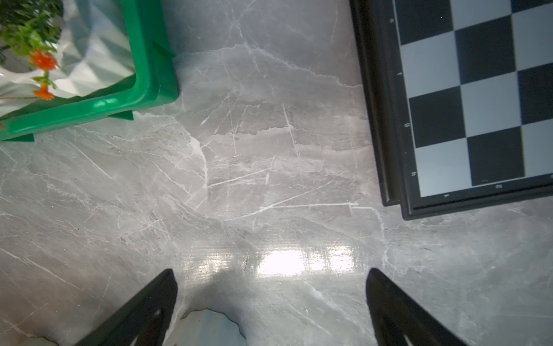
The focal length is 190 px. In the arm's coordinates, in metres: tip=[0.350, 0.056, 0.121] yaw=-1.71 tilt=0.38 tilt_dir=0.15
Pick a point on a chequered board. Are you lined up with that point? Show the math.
Chequered board: at (477, 47)
Where the gripper would land: (284, 210)
Gap right in the image ≈ 0.136 m
Gap up in the image ≈ 0.126 m
Image right, in the arm's axes = (cos(yaw), sin(yaw)) = (cos(-1.71), sin(-1.71)) = (-0.139, -0.990)
Image up, in the arm's axes = (-sin(yaw), cos(yaw)) = (0.990, -0.139)
Move = gap right * image right + gap up * image up = 0.136 * (-0.139, -0.990) + 0.126 * (0.990, -0.139) = (0.106, -0.152) m
New position = tip + move = (0.350, 0.056) + (0.106, -0.152) = (0.456, -0.096) m
Distance to move = sqrt(0.106^2 + (-0.152)^2) = 0.185 m
Lined up (within 0.02 m)? 0.185 >= 0.02, so no
